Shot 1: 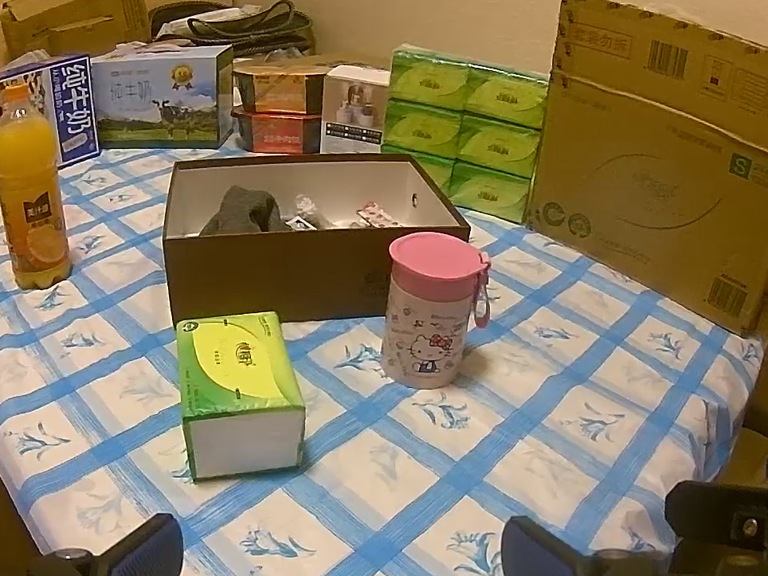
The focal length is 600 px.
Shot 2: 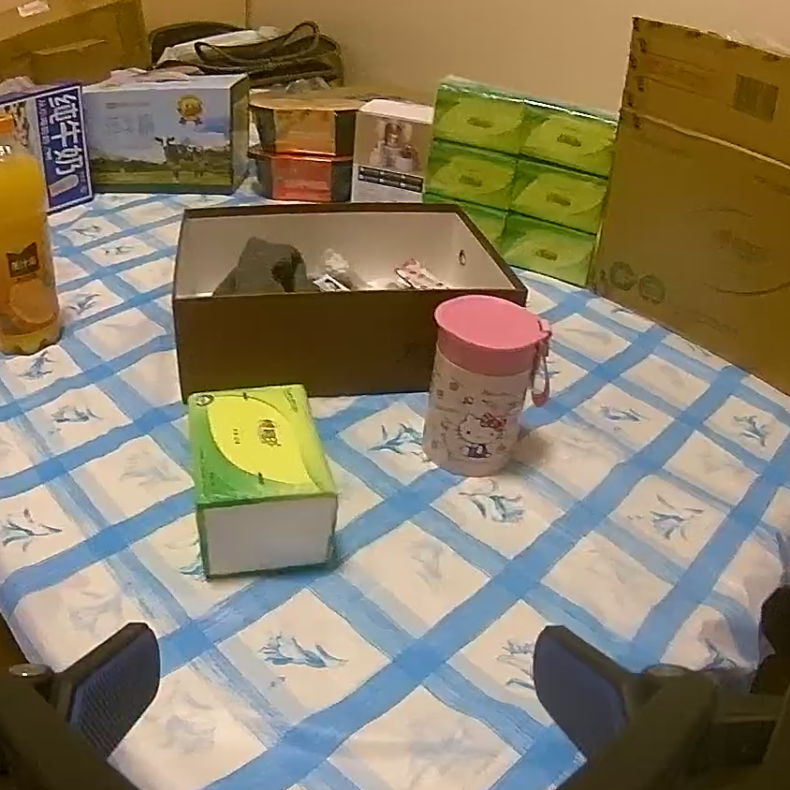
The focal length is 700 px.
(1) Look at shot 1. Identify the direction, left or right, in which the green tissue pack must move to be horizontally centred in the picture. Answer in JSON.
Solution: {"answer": "right"}
